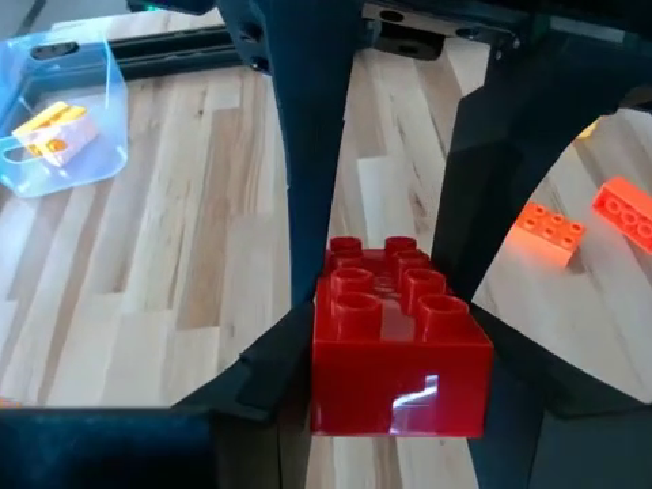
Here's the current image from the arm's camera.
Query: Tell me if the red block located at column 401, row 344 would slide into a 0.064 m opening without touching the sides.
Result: yes
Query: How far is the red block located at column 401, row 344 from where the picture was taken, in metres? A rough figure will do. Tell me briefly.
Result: Measured from the camera, the red block located at column 401, row 344 is 0.08 m away.
